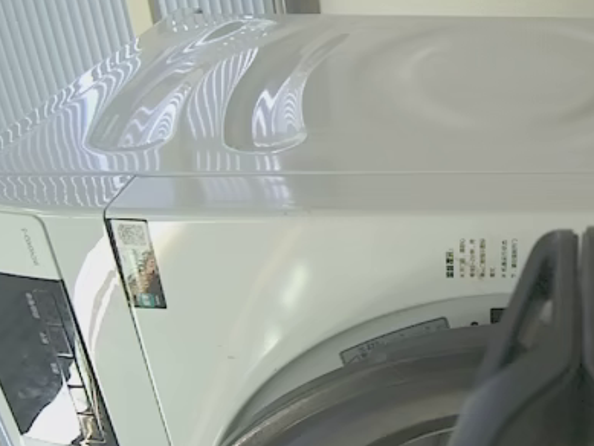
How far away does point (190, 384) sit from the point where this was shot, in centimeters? 53.1
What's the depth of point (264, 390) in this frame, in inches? 20.0
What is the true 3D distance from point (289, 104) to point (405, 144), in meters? 0.099
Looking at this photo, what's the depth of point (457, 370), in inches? 17.0
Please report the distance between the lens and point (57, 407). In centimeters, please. 58.6
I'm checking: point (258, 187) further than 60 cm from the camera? no
